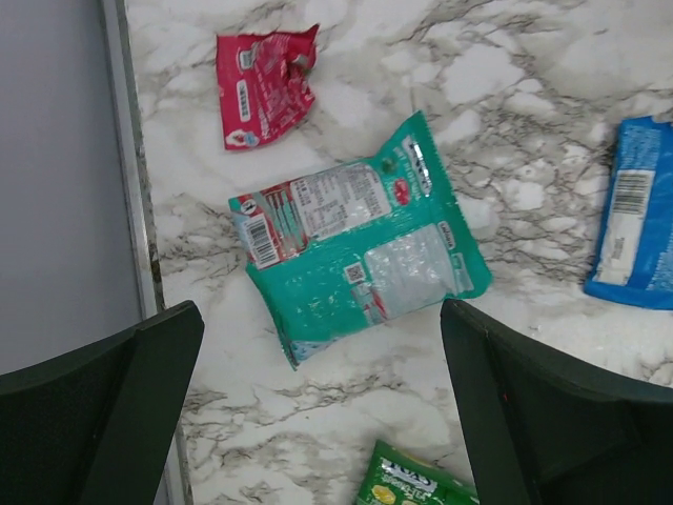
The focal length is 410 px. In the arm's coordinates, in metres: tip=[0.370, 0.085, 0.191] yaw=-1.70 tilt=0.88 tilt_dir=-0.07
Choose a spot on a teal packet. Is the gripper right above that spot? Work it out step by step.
Teal packet: at (358, 247)
Spot straight below the gripper: (342, 286)
Gap right in the picture ≈ 0.011 m
Gap up in the picture ≈ 0.027 m
Picture right, in the arm's axes = (cos(yaw), sin(yaw)) = (cos(-1.70), sin(-1.70)) = (-0.129, -0.992)
Picture up, in the arm's axes = (-sin(yaw), cos(yaw)) = (0.992, -0.129)
Move = gap right × picture right + gap up × picture up = 0.011 × (-0.129, -0.992) + 0.027 × (0.992, -0.129) = (0.025, -0.014) m
New position = tip + move = (0.370, 0.085) + (0.025, -0.014) = (0.395, 0.071) m
Length of the move = √(0.025² + (-0.014)²) = 0.029 m
Lined up (within 0.02 m)? 0.029 ≥ 0.02, so no
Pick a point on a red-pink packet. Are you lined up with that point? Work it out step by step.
Red-pink packet: at (263, 83)
Spot straight below the gripper: (342, 286)
Gap right in the picture ≈ -0.058 m
Gap up in the picture ≈ 0.146 m
Picture right, in the arm's axes = (cos(yaw), sin(yaw)) = (cos(-1.70), sin(-1.70)) = (-0.129, -0.992)
Picture up, in the arm's axes = (-sin(yaw), cos(yaw)) = (0.992, -0.129)
Move = gap right × picture right + gap up × picture up = -0.058 × (-0.129, -0.992) + 0.146 × (0.992, -0.129) = (0.152, 0.039) m
New position = tip + move = (0.370, 0.085) + (0.152, 0.039) = (0.522, 0.124) m
Length of the move = √(0.152² + 0.039²) = 0.157 m
Lined up (within 0.02 m)? 0.157 ≥ 0.02, so no
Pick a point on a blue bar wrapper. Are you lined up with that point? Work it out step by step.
Blue bar wrapper: at (636, 227)
Spot straight below the gripper: (342, 286)
Gap right in the picture ≈ 0.207 m
Gap up in the picture ≈ 0.040 m
Picture right, in the arm's axes = (cos(yaw), sin(yaw)) = (cos(-1.70), sin(-1.70)) = (-0.129, -0.992)
Picture up, in the arm's axes = (-sin(yaw), cos(yaw)) = (0.992, -0.129)
Move = gap right × picture right + gap up × picture up = 0.207 × (-0.129, -0.992) + 0.040 × (0.992, -0.129) = (0.013, -0.211) m
New position = tip + move = (0.370, 0.085) + (0.013, -0.211) = (0.383, -0.126) m
Length of the move = √(0.013² + (-0.211)²) = 0.211 m
Lined up (within 0.02 m)? 0.211 ≥ 0.02, so no
